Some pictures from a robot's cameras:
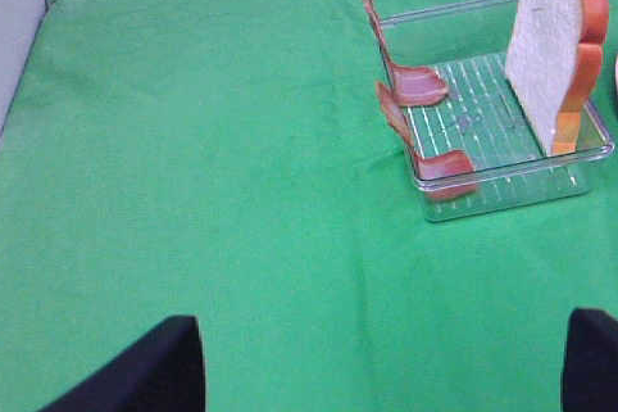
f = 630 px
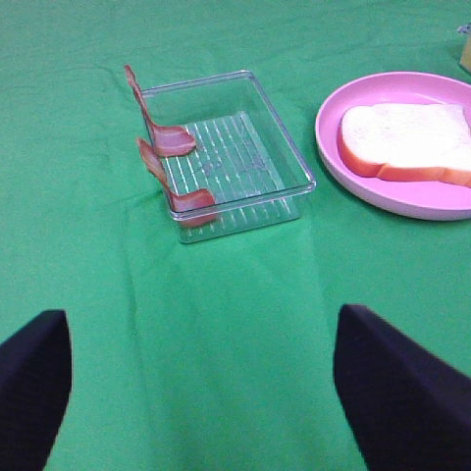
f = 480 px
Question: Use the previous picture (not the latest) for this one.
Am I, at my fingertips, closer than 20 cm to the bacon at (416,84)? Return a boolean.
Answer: False

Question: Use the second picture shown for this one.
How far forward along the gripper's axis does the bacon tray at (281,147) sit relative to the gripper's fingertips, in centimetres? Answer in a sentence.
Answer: Depth-wise, along the approach, the bacon tray at (281,147) lies in front of the fingers by 38.1 cm.

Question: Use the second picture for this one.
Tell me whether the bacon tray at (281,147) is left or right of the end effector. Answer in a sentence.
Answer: Compared with the jaws, the bacon tray at (281,147) is off to the right.

